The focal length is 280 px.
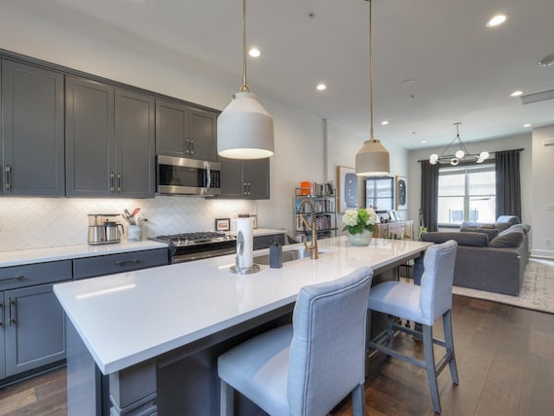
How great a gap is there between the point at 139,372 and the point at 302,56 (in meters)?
3.46

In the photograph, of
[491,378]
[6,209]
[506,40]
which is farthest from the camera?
[506,40]

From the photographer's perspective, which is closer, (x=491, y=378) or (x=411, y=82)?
(x=491, y=378)

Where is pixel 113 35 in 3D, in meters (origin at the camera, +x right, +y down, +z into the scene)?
(-1.68, -1.78, 2.94)

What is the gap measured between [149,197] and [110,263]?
0.81m

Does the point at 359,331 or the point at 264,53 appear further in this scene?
the point at 264,53

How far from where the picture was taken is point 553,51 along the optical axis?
3189 millimetres

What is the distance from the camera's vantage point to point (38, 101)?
2344mm

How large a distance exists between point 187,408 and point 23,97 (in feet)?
8.55

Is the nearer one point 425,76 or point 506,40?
point 506,40

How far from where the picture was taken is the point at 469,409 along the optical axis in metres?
1.77

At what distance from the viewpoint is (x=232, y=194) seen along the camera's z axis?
3762 millimetres

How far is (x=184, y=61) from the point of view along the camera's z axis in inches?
138

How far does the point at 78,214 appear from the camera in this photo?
2840 millimetres

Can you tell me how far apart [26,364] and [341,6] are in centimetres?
384

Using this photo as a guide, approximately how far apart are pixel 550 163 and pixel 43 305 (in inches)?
359

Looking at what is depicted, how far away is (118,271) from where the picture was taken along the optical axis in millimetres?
2483

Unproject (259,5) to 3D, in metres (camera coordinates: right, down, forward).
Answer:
(-0.15, -1.77, 2.47)

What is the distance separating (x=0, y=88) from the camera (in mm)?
2182

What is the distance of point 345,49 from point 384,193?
5171mm

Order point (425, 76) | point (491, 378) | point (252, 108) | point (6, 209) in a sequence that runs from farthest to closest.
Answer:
point (425, 76)
point (6, 209)
point (491, 378)
point (252, 108)

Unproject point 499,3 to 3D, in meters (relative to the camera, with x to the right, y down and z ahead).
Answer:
(1.95, -1.79, 2.43)

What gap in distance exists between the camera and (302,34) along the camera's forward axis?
9.52 feet
